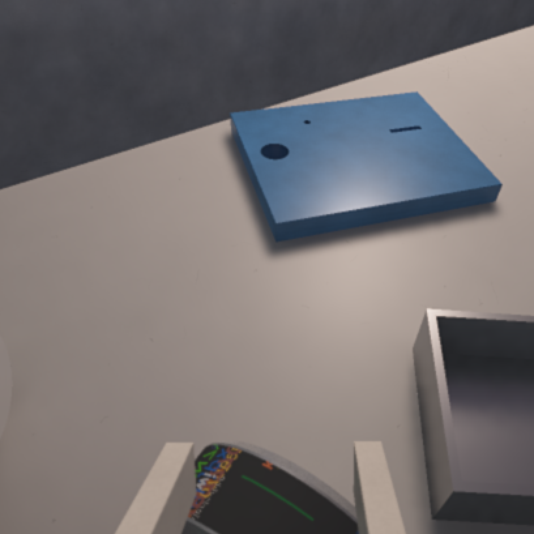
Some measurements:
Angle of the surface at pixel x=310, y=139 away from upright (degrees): 90 deg
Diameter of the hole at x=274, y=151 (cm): 2 centimeters
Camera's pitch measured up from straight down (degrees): 44 deg
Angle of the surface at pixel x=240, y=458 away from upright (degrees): 62 deg
